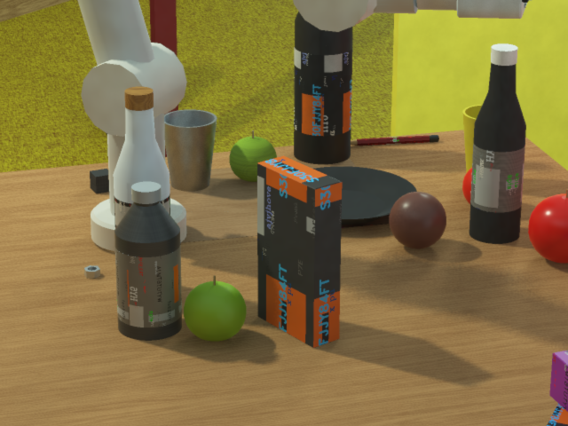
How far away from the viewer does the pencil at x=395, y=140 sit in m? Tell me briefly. That's 2.31 m.
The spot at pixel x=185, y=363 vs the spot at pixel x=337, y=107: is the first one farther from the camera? No.
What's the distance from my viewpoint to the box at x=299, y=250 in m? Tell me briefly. 1.71 m.
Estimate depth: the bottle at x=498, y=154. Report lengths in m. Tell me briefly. The camera is 1.95 m from the bottle at x=498, y=154.
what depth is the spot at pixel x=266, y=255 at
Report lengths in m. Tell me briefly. It's 1.76 m away.
